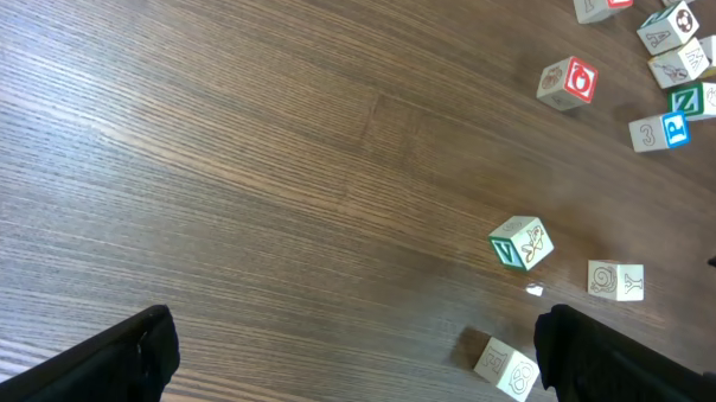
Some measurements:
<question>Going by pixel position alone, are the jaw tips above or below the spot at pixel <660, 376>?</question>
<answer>Above</answer>
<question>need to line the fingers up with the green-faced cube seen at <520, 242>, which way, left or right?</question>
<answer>Right</answer>
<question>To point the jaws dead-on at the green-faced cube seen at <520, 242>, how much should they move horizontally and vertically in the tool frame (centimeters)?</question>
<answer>Right by 11.9 cm, down by 8.8 cm</answer>
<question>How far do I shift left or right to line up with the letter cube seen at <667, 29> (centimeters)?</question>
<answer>Right by 28.1 cm</answer>
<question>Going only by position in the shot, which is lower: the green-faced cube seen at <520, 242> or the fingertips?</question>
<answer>The fingertips</answer>
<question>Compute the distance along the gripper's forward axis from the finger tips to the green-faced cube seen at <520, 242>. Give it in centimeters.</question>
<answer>16.8 cm</answer>
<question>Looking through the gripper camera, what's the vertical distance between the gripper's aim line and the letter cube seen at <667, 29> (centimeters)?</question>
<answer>Up by 5.1 cm</answer>
